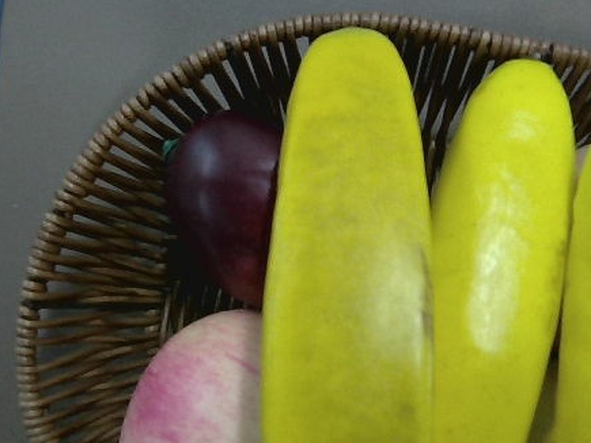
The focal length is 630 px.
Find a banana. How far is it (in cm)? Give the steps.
Pixel: (348, 296)
Edge pixels: (266, 281), (425, 281)
Span in pixels = 425 − 266 = 159 px
True span ≈ 3.4 cm
Depth = focal length × true span ÷ span in pixels = 630 × 3.4 ÷ 159 = 13.5 cm
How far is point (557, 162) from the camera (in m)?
0.17
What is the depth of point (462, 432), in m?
0.15
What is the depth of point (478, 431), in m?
0.15
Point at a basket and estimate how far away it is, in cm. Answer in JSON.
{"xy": [109, 292], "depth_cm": 23.4}
